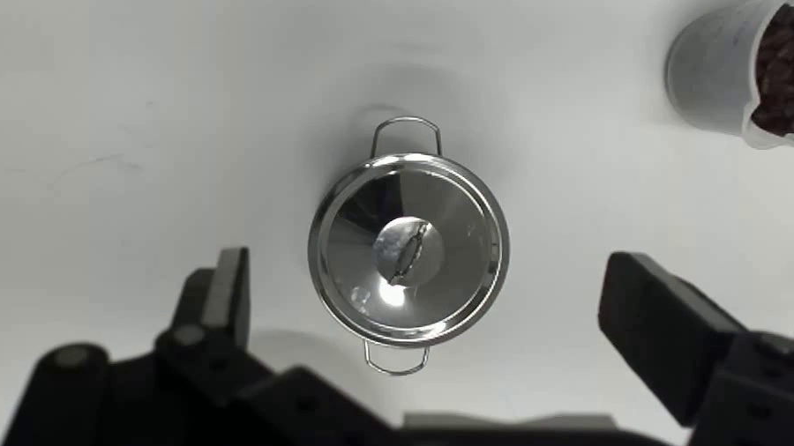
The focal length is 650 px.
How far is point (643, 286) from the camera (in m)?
0.14
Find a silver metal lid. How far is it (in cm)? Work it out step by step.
Position in the image: (408, 235)
Opposite edges: (349, 328), (468, 171)
Size in the image = √((468 - 349)² + (328 - 171)²) = 197 px
Physical size ≈ 10.0 cm
Distance from the camera = focal length · physical size / size in the image = 650 · 10.0 / 197 = 33.0 cm
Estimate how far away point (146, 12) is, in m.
0.38
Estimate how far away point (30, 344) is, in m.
0.41
